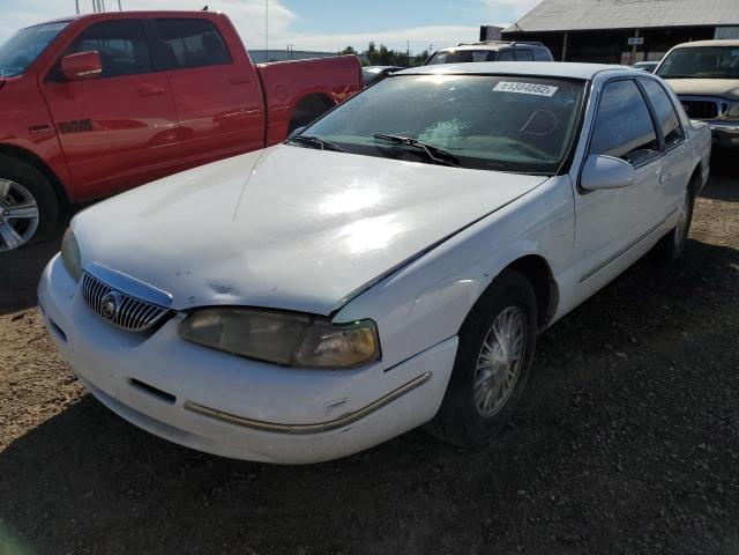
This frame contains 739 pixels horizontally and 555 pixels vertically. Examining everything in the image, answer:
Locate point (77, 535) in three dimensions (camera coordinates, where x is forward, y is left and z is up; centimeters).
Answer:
(201, 97, -86)

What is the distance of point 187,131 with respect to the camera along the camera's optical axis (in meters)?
5.30

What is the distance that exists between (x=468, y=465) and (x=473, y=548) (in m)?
0.42

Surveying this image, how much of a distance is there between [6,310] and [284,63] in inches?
143

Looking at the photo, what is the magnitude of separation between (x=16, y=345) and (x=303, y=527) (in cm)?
210

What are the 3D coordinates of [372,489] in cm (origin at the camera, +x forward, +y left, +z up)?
(226, -1, -80)

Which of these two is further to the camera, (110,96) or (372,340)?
(110,96)

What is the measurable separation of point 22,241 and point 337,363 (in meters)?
3.85

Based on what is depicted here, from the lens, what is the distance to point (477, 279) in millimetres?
2143

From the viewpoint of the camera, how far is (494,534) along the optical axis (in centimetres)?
206

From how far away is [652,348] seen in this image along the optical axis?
11.1 feet

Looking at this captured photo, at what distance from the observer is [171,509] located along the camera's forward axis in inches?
83.5

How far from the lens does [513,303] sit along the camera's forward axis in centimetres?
241

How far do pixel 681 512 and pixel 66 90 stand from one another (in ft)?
15.8

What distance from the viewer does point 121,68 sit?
4.99 metres

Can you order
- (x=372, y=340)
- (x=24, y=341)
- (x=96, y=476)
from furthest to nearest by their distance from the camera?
(x=24, y=341) > (x=96, y=476) > (x=372, y=340)

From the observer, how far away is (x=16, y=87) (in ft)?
14.5

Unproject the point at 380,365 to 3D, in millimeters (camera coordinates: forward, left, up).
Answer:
(1848, -34, -272)

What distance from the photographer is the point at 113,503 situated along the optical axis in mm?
2143

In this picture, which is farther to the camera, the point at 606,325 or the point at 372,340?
the point at 606,325

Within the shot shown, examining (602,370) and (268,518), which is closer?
(268,518)

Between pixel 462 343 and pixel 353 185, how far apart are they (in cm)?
89

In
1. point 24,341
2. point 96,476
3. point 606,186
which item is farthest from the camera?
point 24,341
